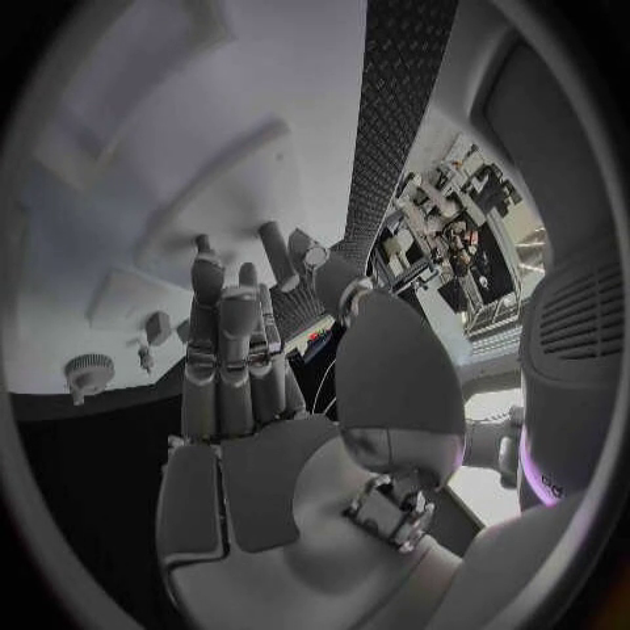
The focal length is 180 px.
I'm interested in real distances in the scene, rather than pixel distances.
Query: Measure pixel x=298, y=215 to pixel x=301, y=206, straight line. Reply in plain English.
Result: I'd say 0.8 cm.
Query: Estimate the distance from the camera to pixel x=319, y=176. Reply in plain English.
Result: Pixel x=319, y=176 sits about 11.6 cm away.
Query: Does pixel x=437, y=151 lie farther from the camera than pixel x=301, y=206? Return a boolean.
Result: True
